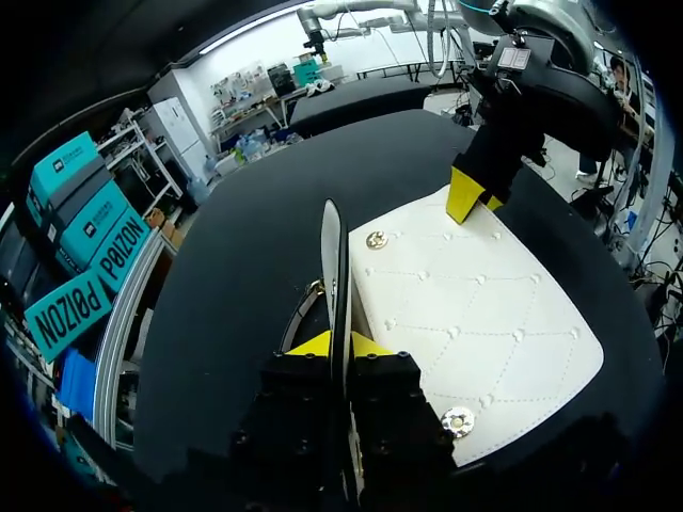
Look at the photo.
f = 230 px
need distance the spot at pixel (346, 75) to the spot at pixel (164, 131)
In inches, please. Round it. About 137 inches.
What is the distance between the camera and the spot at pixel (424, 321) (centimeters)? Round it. 14 centimeters.
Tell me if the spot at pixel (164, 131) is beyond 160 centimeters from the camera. Yes
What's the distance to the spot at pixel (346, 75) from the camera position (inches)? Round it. Roughly 132 inches.
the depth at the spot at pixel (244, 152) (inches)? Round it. That's 130 inches.
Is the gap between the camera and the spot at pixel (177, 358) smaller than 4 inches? No
